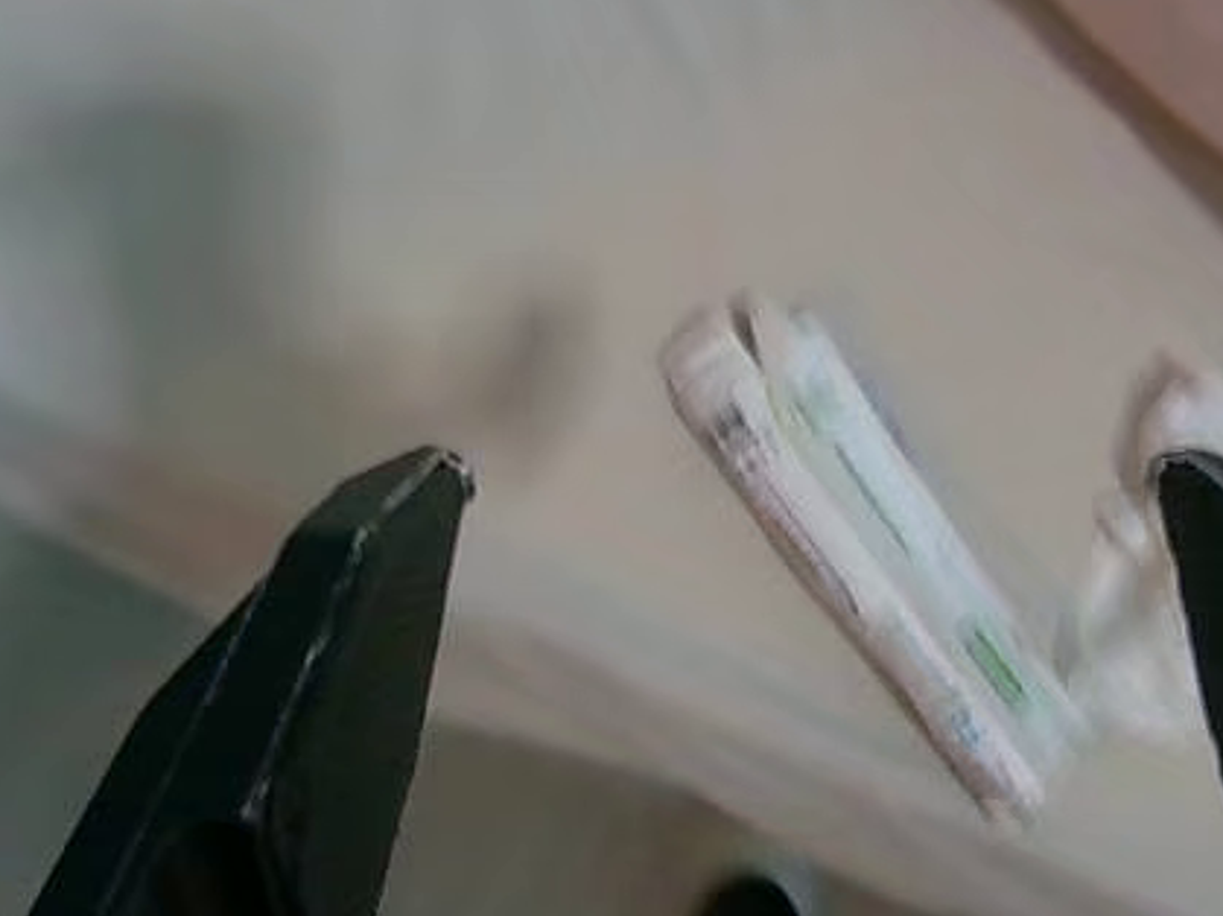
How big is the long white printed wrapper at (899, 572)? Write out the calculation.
True span ≈ 13.0 cm
Endpoints: (706, 311), (1051, 778)
Span in pixels = sqrt((1051 - 706)^2 + (778 - 311)^2) = 581 px
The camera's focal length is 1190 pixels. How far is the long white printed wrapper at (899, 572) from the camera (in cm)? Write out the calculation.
Depth = focal length * true span / span in pixels = 1190 * 13.0 / 581 = 26.6 cm
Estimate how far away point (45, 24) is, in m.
0.280
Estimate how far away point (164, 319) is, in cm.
26.7
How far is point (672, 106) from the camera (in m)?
0.291
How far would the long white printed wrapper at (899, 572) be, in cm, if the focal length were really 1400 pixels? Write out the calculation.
Depth = focal length * true span / span in pixels = 1400 * 13.0 / 581 = 31.3 cm
